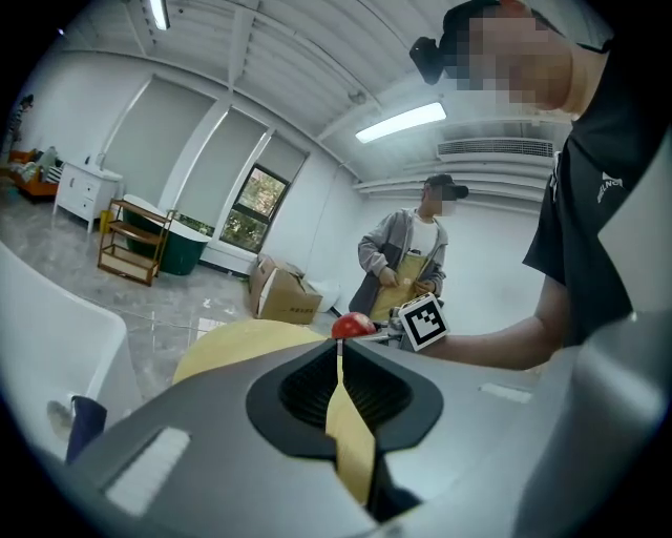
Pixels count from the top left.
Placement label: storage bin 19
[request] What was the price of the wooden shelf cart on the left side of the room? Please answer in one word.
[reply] Unknown
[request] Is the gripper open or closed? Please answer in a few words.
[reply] It appears closed.
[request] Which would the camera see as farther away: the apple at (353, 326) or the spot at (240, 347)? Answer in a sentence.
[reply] Between the apple at (353, 326) and the spot at (240, 347), the greater distance from the camera belongs to the spot at (240, 347).
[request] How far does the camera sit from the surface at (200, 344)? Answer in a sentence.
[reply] From the lens, the surface at (200, 344) is about 0.30 meters away.
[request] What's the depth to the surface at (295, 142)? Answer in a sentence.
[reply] The surface at (295, 142) lies at roughly 2.36 meters from the camera.
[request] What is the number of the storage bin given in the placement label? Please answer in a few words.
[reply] Storage bin 19
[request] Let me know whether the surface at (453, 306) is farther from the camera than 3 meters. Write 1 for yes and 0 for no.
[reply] 0
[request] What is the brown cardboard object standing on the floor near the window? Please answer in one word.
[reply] Box
